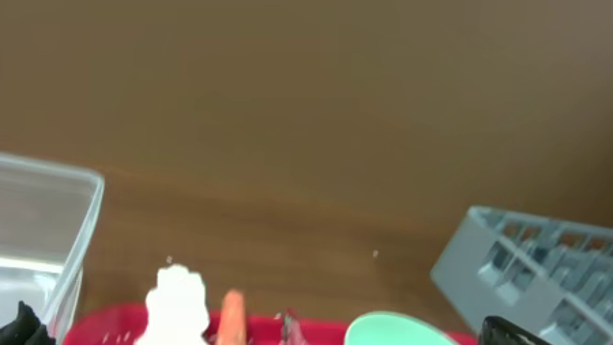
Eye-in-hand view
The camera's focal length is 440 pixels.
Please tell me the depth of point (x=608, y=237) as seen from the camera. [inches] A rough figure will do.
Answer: 26
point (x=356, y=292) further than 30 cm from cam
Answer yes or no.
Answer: Yes.
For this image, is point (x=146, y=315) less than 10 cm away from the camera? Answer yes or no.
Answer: No.
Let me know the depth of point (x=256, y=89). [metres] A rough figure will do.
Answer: 0.60
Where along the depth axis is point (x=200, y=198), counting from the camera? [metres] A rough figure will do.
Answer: 0.59
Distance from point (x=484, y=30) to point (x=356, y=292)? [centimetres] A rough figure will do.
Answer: 42
